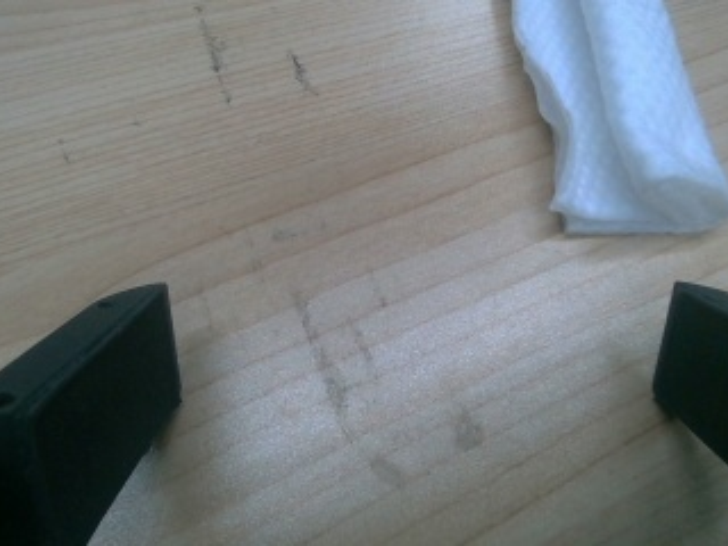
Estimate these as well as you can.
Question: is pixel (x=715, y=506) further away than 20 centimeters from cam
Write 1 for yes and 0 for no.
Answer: 0

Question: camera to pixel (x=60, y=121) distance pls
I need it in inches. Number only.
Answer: 5

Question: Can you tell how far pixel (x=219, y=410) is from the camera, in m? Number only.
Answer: 0.10

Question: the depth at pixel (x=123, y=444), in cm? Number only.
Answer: 7

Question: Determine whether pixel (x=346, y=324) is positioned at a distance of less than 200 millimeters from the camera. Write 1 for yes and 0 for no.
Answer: 1

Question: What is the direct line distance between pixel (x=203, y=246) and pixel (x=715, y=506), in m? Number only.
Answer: 0.12

